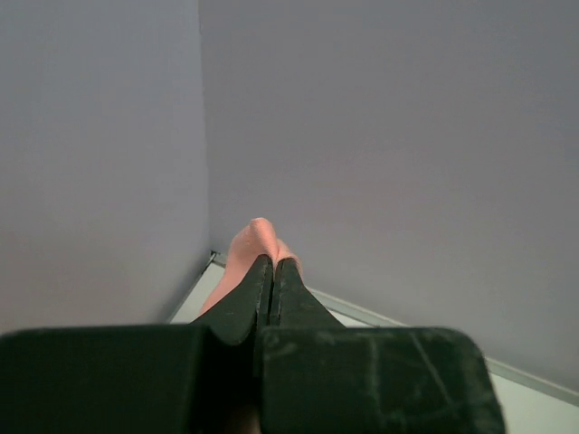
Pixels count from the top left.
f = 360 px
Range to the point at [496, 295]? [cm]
67.4
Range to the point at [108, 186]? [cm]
46.1
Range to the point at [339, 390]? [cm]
3.1
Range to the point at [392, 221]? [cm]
64.8
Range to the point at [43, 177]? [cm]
36.3
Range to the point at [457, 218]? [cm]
59.6
